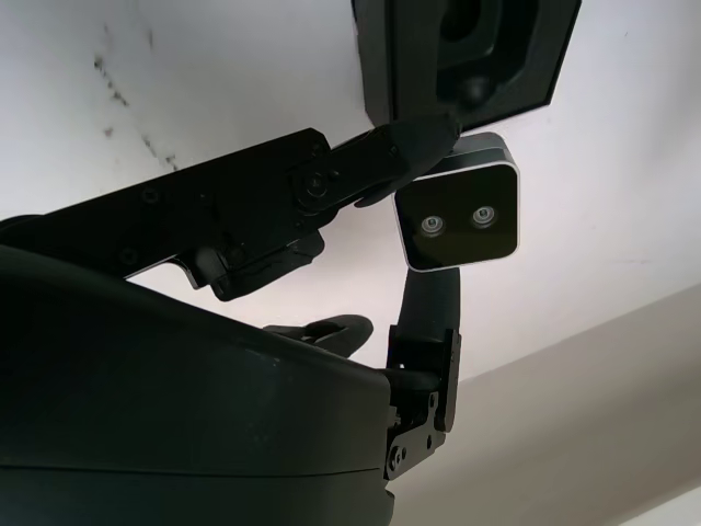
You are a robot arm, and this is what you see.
shallower of the box seen at (x=467, y=54) and the spot at pixel (x=524, y=482) ... The box seen at (x=467, y=54)
shallower of the spot at pixel (x=654, y=381) and the spot at pixel (x=543, y=251) ... The spot at pixel (x=543, y=251)
shallower of the spot at pixel (x=245, y=90) and the spot at pixel (x=497, y=297) ... The spot at pixel (x=245, y=90)
shallower of the spot at pixel (x=50, y=32) and the spot at pixel (x=565, y=264) ... The spot at pixel (x=50, y=32)
Euclidean distance the spot at pixel (x=245, y=90) to the box seen at (x=467, y=54) ... 10.1 centimeters
distance between the spot at pixel (x=565, y=264) and the spot at pixel (x=497, y=297) ... 8.1 centimeters
